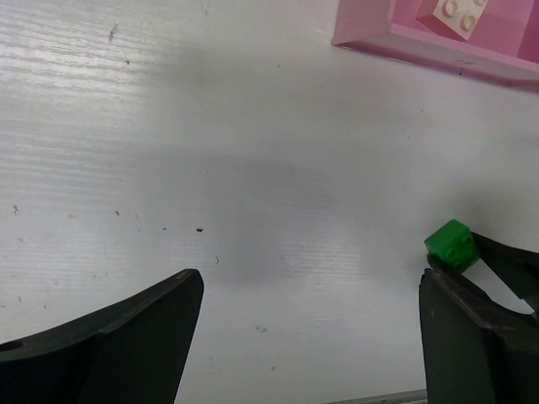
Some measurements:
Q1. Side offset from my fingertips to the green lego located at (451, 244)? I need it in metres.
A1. 0.114 meters to the right.

